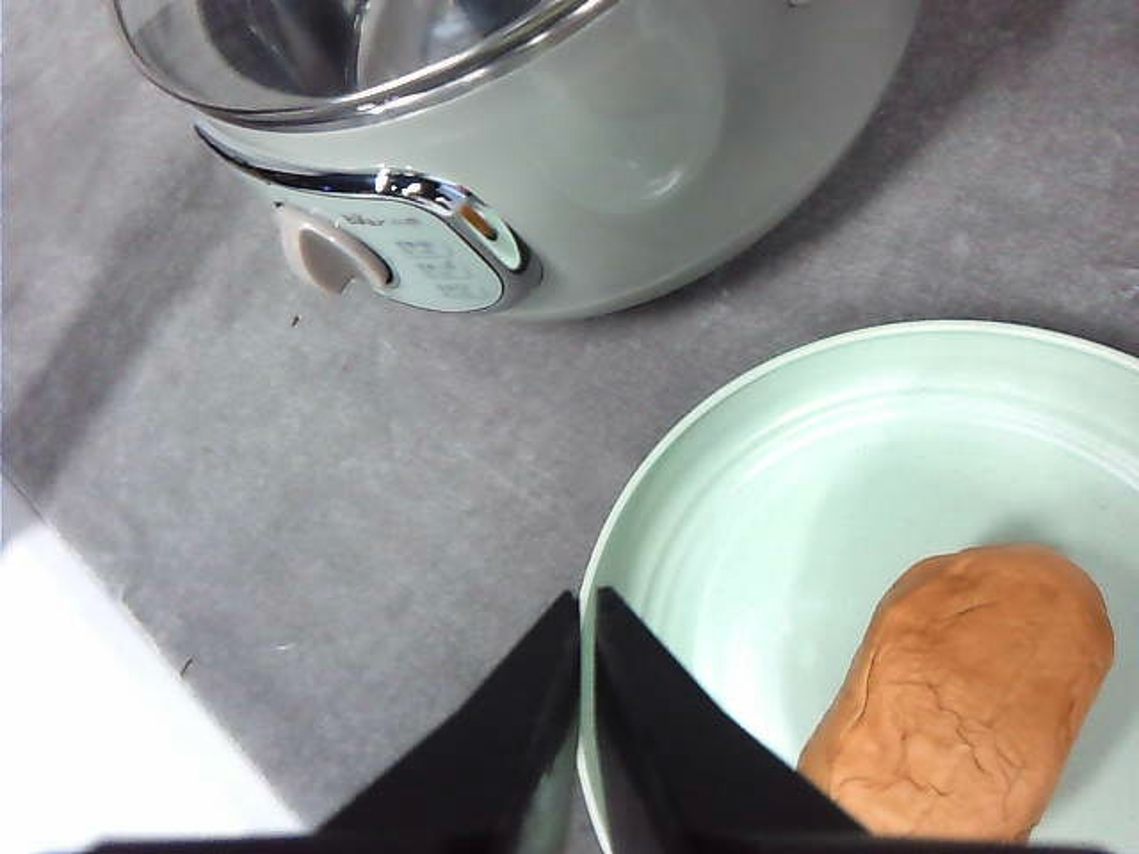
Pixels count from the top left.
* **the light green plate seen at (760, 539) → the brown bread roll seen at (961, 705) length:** 8.7 cm
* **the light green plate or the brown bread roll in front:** The brown bread roll
